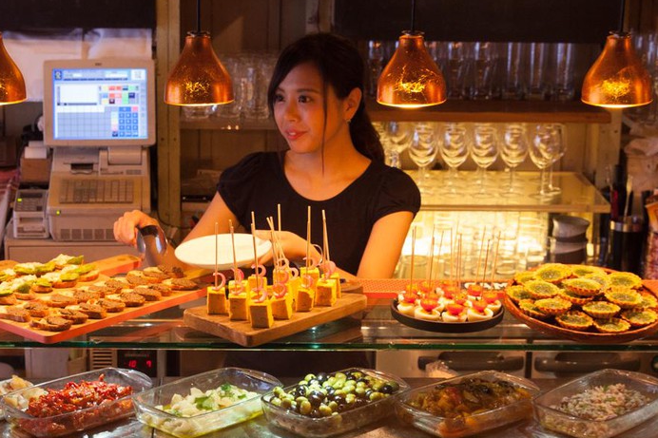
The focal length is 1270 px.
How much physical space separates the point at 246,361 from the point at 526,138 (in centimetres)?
246

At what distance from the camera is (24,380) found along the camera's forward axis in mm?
2793

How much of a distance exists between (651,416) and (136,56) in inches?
109

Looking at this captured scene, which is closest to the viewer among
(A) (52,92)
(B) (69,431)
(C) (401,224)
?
(B) (69,431)

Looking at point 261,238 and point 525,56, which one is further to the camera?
point 525,56

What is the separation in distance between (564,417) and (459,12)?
8.32ft

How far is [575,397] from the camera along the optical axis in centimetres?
282

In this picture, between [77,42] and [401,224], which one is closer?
[401,224]

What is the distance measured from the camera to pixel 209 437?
2669 mm

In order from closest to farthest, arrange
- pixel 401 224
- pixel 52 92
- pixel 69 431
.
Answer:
pixel 69 431 < pixel 401 224 < pixel 52 92

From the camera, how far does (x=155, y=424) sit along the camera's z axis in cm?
268

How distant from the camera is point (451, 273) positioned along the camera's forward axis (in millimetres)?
4734

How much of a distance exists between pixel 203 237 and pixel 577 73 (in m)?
2.37

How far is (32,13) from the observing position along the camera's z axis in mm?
4847

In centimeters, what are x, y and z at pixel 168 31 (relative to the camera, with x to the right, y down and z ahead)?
(-62, -72, 493)

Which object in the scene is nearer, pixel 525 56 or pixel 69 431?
pixel 69 431

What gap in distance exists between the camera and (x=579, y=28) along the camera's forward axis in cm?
496

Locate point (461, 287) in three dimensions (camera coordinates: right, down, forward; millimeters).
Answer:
(306, 160, 2949)

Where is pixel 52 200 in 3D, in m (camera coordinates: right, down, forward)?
(-1.04, -0.07, 4.73)

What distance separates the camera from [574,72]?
17.1ft

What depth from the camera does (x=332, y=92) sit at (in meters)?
3.79

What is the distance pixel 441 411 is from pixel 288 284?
0.43 metres

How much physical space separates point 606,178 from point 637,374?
2375 mm
